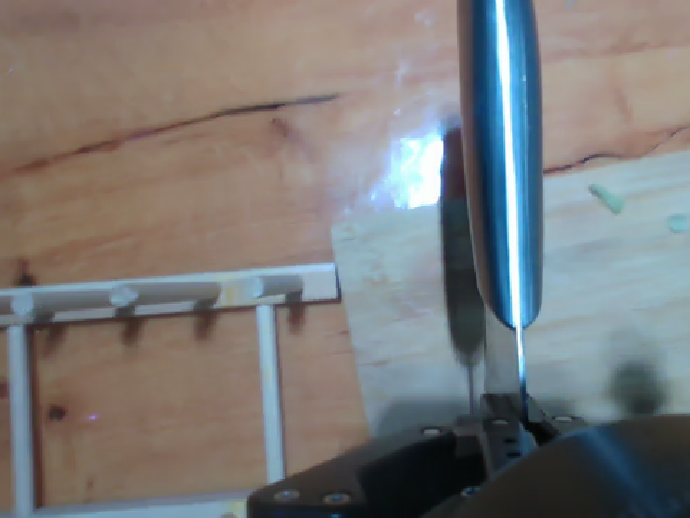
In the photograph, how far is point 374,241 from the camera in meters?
0.336

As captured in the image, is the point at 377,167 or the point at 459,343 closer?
the point at 459,343

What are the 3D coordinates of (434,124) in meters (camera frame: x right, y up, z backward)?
(0.049, 0.073, -0.352)

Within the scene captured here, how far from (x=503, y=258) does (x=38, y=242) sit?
287mm

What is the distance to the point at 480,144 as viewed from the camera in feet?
0.591

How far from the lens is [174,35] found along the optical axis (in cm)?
36.8

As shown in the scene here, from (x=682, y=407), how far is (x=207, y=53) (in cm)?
31.3

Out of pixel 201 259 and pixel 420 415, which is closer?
pixel 420 415

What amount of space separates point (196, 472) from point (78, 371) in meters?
0.084

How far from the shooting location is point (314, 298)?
338 millimetres

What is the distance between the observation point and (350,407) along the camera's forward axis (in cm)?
35.1

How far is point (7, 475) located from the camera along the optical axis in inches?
14.47

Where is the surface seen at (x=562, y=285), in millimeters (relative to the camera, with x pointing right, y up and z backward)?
(111, -14, -325)

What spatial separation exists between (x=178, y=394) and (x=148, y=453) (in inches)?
1.38

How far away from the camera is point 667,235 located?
0.320 meters

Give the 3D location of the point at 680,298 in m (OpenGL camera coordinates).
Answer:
(0.170, -0.020, -0.319)

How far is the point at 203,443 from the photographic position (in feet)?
1.176

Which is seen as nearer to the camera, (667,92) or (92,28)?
(667,92)

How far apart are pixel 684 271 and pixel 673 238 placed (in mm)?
18

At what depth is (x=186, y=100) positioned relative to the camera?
1.203 ft

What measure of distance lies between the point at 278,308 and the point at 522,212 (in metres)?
0.204
